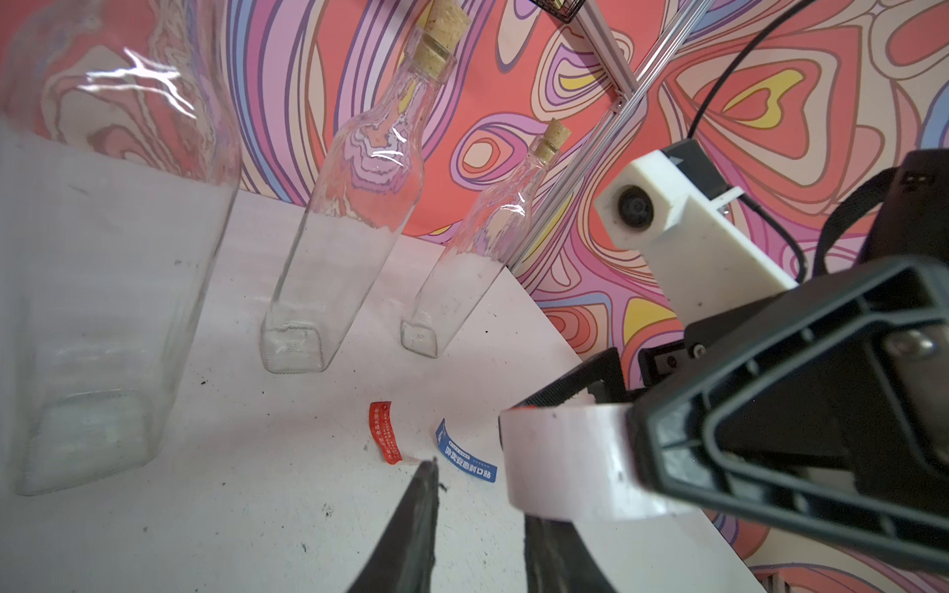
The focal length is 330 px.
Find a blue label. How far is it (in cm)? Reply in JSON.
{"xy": [469, 464], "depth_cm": 32.2}
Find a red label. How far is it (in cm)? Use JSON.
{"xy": [380, 427], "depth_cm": 29.7}
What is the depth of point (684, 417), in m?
0.07
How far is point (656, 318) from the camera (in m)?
0.66
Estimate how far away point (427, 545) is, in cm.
7.9
